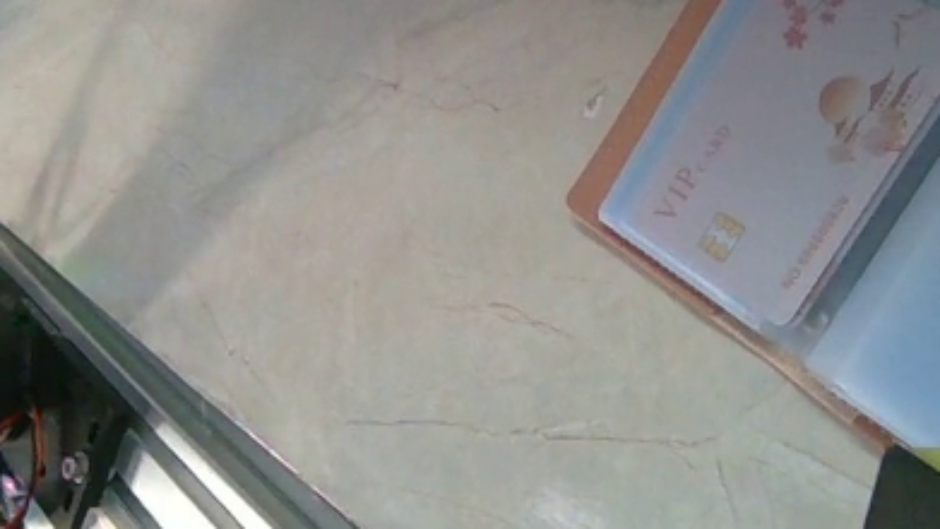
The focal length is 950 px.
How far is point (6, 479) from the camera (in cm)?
47.7
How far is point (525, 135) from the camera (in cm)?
31.7
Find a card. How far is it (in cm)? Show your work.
Pixel: (818, 70)
Edges: (690, 56), (883, 188)
Span in pixels = sqrt((883 - 690)^2 + (188 - 56)^2) = 234 px
Physical span: about 6.3 cm
Depth = focal length * physical span / span in pixels = 950 * 6.3 / 234 = 25.6 cm
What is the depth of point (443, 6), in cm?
35.6
